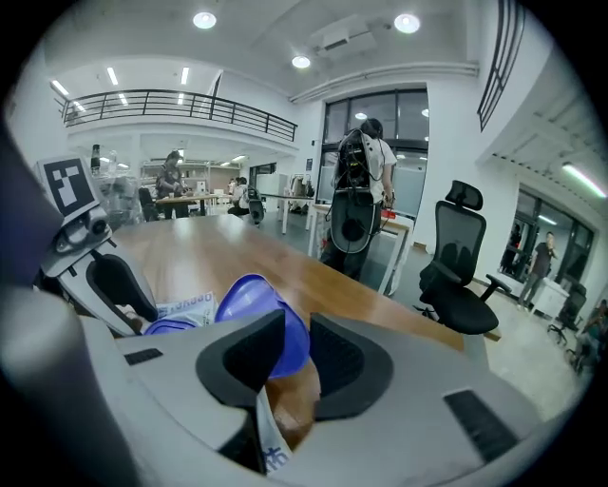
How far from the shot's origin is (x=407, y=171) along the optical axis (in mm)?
2868

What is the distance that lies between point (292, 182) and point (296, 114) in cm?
266.2

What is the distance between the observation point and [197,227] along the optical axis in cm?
51.5

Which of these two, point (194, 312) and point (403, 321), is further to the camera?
point (403, 321)

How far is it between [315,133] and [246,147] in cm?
231.3

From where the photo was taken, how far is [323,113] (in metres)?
3.758

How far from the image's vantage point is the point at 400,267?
107.1cm

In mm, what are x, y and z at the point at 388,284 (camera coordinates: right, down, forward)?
(806, 396, 1168)

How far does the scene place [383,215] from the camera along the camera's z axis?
1.253 meters

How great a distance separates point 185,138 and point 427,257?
6.409m

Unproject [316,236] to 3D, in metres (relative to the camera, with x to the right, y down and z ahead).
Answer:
(0.194, -0.063, 1.667)

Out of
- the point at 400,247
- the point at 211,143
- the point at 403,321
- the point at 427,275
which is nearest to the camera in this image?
the point at 403,321

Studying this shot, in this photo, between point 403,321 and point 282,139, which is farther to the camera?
point 282,139

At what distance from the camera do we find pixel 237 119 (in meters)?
3.175

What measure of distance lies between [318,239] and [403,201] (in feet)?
9.700

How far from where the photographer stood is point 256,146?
12.966 ft

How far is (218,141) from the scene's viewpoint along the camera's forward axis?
325.9 centimetres

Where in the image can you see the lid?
(252, 305)
